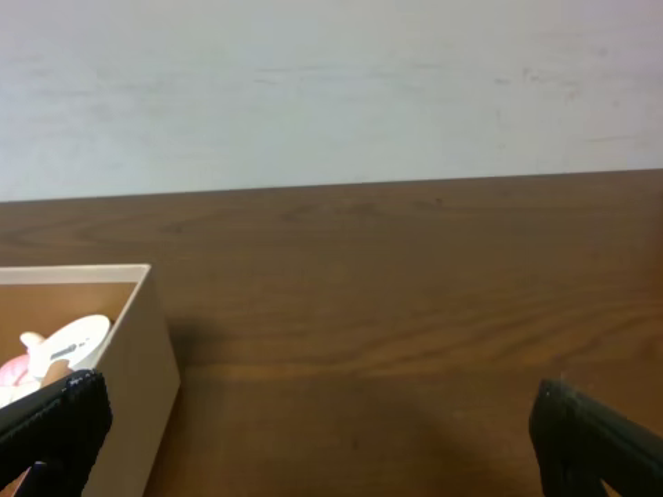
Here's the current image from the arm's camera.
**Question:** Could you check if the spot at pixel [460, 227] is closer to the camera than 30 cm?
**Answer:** no

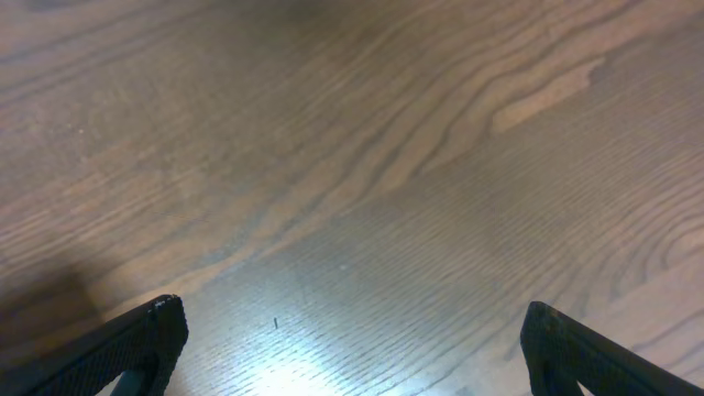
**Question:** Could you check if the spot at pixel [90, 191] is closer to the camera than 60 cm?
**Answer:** yes

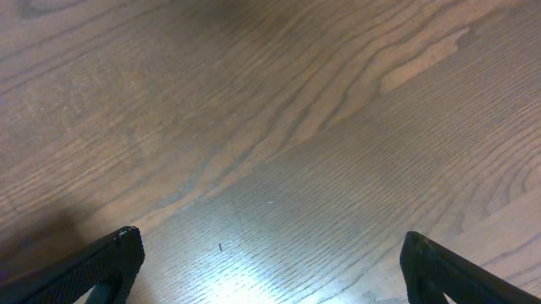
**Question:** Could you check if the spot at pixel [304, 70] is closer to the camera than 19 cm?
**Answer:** no

